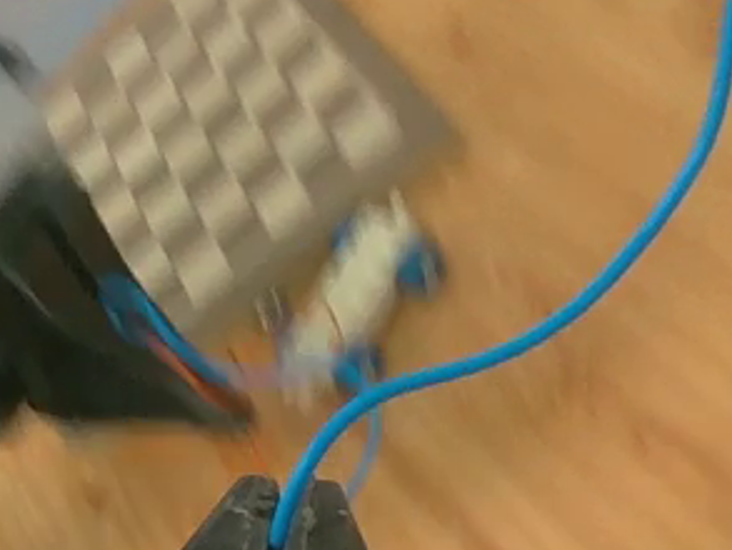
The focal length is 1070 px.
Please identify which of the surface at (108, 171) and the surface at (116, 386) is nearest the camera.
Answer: surface at (116, 386)
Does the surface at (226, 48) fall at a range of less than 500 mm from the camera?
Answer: no
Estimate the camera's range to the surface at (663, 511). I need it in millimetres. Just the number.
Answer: 474
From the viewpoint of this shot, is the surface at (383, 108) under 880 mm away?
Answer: yes
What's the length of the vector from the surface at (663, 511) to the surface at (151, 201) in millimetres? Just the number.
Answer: 373
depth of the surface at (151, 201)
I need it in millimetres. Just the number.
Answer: 684
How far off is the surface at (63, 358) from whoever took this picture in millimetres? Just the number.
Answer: 407
